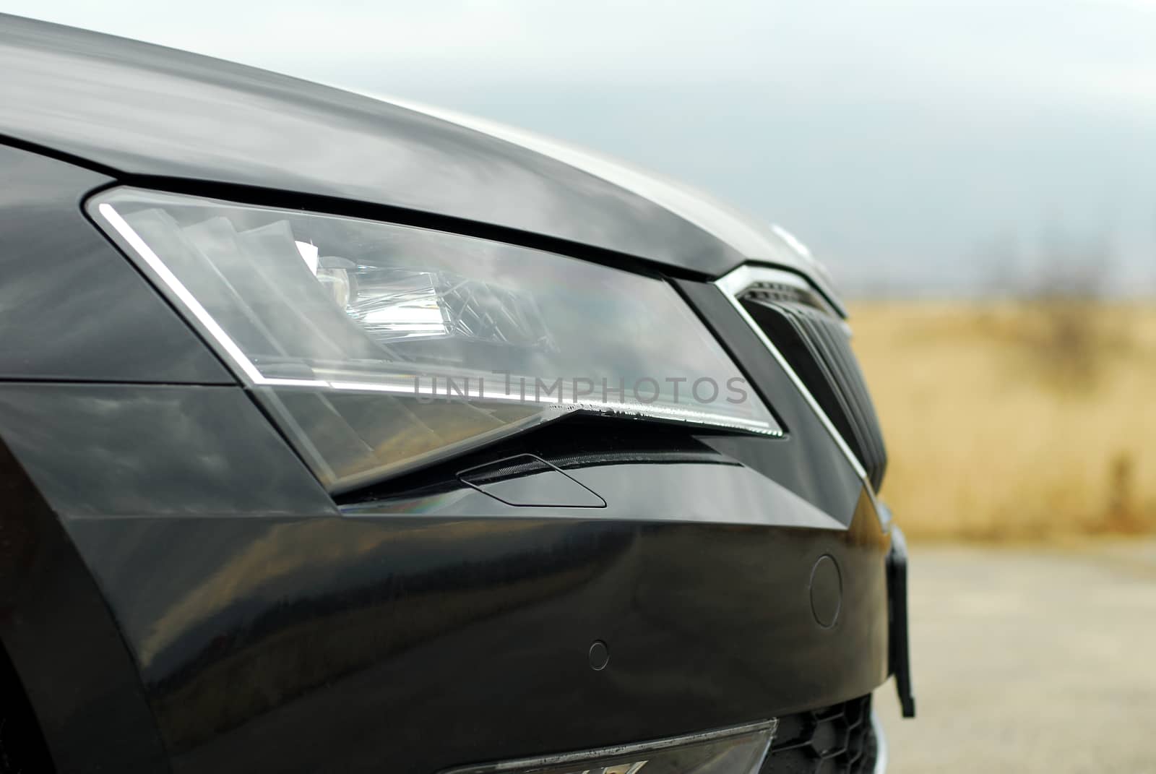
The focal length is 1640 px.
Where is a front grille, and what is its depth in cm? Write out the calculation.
Pixel: (822, 367)
Edge pixels: (764, 284), (882, 480)
Size in pixels = √((882 − 764)² + (480 − 284)²) = 229 px
Physical size ≈ 19.4 cm
Depth = focal length × physical size / size in pixels = 1640 × 19.4 / 229 = 138.9 cm
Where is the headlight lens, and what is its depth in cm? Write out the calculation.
Pixel: (420, 332)
Edge pixels: (96, 217), (771, 415)
Size in pixels = √((771 − 96)² + (415 − 217)²) = 703 px
Physical size ≈ 48.9 cm
Depth = focal length × physical size / size in pixels = 1640 × 48.9 / 703 = 114.1 cm
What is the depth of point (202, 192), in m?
1.118
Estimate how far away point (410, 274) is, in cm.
115.9
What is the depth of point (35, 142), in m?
1.092
